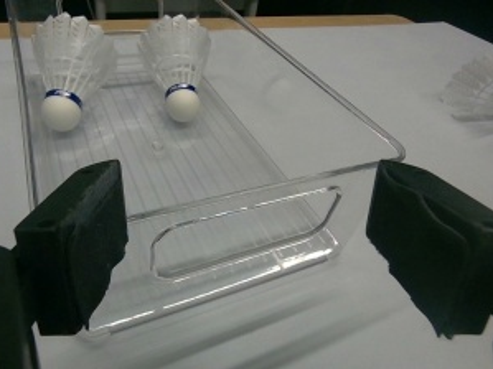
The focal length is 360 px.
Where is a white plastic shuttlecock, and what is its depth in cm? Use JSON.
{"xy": [73, 46], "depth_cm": 25.5}
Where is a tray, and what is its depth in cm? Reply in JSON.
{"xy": [244, 178], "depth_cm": 25.2}
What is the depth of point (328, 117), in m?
0.203
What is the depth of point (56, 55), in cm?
25.1
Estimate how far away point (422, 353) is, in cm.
17.7
